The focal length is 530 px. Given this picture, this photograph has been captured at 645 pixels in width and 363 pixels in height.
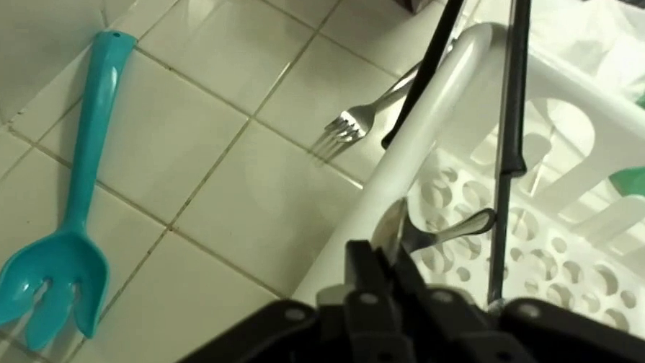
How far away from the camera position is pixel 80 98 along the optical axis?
0.384m

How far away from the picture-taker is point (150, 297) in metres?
0.330

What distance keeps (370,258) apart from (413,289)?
20 millimetres

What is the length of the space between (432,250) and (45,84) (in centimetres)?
30.8

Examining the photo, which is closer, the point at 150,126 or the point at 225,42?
the point at 150,126

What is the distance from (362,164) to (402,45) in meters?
0.136

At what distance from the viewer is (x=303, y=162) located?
0.406 m

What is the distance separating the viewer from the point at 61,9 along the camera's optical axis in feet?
1.156

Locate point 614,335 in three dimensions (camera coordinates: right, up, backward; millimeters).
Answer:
(61, -32, -114)

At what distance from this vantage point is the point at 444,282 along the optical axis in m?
0.381

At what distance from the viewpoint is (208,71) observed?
0.423 meters

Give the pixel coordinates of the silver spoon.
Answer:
(416, 239)

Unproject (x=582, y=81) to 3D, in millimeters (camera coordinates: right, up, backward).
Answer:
(161, 61, -347)

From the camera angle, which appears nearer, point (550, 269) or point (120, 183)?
point (120, 183)

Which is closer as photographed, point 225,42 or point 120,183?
point 120,183

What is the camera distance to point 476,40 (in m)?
0.344

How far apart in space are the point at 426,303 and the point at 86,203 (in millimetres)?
279

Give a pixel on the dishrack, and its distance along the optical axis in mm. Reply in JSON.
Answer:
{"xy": [421, 132], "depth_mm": 306}

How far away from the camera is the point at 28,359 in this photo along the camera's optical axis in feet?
0.970
